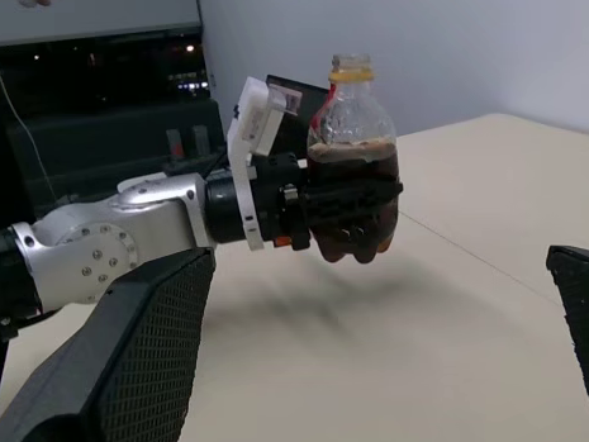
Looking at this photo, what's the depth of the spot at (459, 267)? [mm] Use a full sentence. The distance between the camera and the spot at (459, 267) comes out to 422 millimetres.
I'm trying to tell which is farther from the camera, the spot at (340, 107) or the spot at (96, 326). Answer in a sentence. Between the spot at (340, 107) and the spot at (96, 326), the greater distance from the camera belongs to the spot at (340, 107).
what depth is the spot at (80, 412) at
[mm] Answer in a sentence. In this image, the depth of the spot at (80, 412) is roughly 57 millimetres.
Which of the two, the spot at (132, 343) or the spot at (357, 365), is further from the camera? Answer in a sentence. Comparing the spot at (357, 365) and the spot at (132, 343), the more distant object is the spot at (357, 365).
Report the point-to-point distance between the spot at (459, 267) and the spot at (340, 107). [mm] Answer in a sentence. A string stretched from the spot at (459, 267) to the spot at (340, 107) would measure 180 millimetres.
